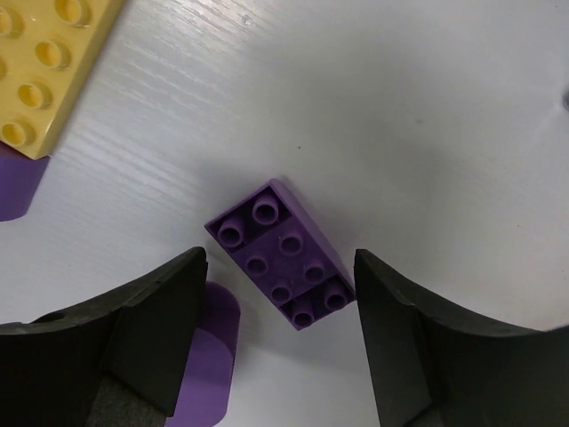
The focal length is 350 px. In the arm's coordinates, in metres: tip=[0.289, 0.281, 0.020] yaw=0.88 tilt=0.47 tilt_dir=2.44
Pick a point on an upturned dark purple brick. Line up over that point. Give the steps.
Upturned dark purple brick: pixel (280, 253)
Where the gripper would land: (278, 255)
Offset right in the image ≈ 0.002 m
Offset up in the image ≈ 0.008 m
Image right, in the arm's axes = (cos(yaw), sin(yaw)) = (cos(0.88), sin(0.88)) = (0.637, 0.771)
Image up, in the arm's axes = (-sin(yaw), cos(yaw)) = (-0.771, 0.637)
Move = offset right * image right + offset up * image up = 0.002 * (0.637, 0.771) + 0.008 * (-0.771, 0.637) = (-0.005, 0.007) m
New position = tip + move = (0.289, 0.281) + (-0.005, 0.007) = (0.284, 0.288) m
Length of the move = sqrt((-0.005)^2 + 0.007^2) = 0.009 m
Lined up before the move (within 0.02 m)? 0.009 < 0.02, so yes
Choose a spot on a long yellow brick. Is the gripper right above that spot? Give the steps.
Long yellow brick: pixel (44, 72)
Where the gripper would land: (278, 255)
Offset right in the image ≈ -0.078 m
Offset up in the image ≈ 0.073 m
Image right, in the arm's axes = (cos(yaw), sin(yaw)) = (cos(0.88), sin(0.88)) = (0.637, 0.771)
Image up, in the arm's axes = (-sin(yaw), cos(yaw)) = (-0.771, 0.637)
Move = offset right * image right + offset up * image up = -0.078 * (0.637, 0.771) + 0.073 * (-0.771, 0.637) = (-0.106, -0.014) m
New position = tip + move = (0.289, 0.281) + (-0.106, -0.014) = (0.183, 0.267) m
Length of the move = sqrt((-0.106)^2 + (-0.014)^2) = 0.107 m
Lined up (within 0.02 m)? 0.107 >= 0.02, so no
